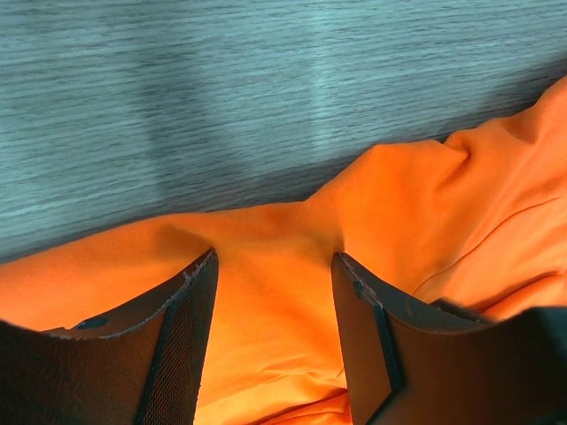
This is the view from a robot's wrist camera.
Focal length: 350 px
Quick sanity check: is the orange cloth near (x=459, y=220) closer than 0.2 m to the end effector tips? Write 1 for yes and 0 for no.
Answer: 1
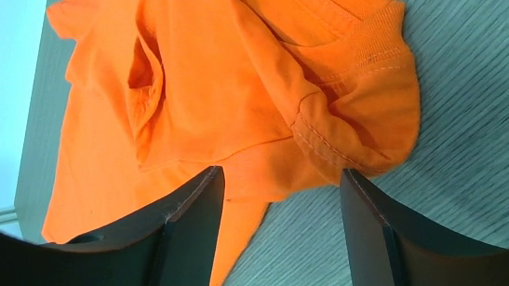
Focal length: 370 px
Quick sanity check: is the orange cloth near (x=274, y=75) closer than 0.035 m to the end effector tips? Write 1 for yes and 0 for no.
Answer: 0
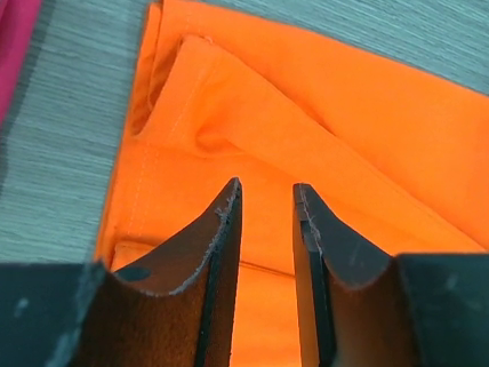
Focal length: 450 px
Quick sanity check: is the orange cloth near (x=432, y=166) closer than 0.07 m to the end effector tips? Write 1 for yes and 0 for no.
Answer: 0
